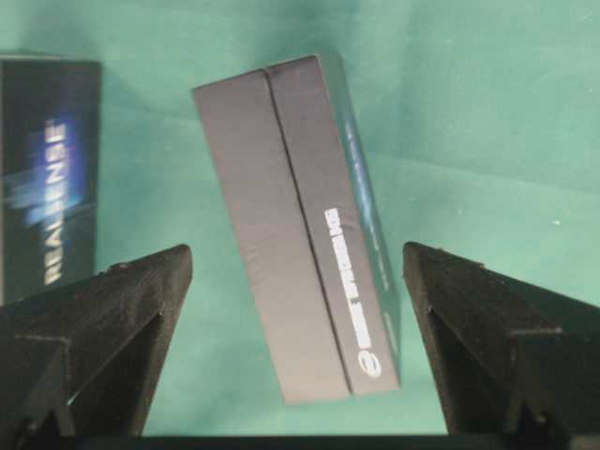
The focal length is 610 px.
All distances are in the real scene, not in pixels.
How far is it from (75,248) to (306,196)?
0.517ft

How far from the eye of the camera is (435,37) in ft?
0.98

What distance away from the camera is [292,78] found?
0.23 metres

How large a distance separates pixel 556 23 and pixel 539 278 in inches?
5.11

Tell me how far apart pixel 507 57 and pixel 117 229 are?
0.23 m

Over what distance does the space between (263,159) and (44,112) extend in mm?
115

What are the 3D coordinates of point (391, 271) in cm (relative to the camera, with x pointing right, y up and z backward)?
(5.2, -2.1, -33.3)

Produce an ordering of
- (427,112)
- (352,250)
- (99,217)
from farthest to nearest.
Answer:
(99,217) → (427,112) → (352,250)

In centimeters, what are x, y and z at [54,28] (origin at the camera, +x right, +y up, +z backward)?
(-12.8, 10.9, -32.3)

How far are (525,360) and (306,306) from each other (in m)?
0.17

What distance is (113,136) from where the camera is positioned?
335 millimetres

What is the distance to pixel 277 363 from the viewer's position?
0.26 metres

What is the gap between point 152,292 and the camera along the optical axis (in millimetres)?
133

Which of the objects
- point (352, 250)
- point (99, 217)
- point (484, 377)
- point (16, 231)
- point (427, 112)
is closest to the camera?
point (484, 377)

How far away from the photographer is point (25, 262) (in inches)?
11.41

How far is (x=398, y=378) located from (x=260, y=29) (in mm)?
184

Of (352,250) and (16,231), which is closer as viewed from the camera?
(352,250)

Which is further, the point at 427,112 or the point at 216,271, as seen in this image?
the point at 216,271

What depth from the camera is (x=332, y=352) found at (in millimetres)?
257

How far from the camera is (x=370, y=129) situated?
31.7cm

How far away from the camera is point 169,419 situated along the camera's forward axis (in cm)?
38.5

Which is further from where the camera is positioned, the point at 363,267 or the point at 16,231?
the point at 16,231

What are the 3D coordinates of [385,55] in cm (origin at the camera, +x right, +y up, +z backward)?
(4.5, 8.9, -30.6)
